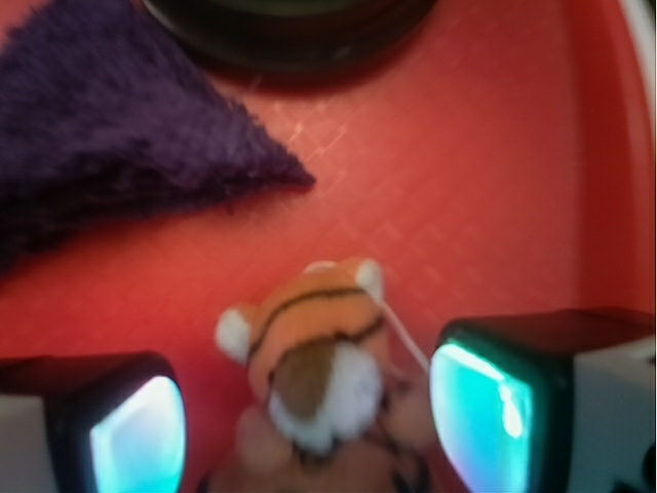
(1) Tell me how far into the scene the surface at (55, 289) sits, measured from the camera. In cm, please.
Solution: About 9.1 centimetres from the camera.
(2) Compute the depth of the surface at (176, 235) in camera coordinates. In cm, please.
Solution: Approximately 9.3 centimetres.
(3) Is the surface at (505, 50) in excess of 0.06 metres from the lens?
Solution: yes
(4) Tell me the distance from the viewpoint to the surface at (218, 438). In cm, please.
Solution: The camera is 9.4 centimetres from the surface at (218, 438).
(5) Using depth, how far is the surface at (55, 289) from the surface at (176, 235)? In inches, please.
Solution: Roughly 1.5 inches.
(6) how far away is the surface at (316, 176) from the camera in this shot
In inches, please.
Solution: The camera is 3.7 inches from the surface at (316, 176).
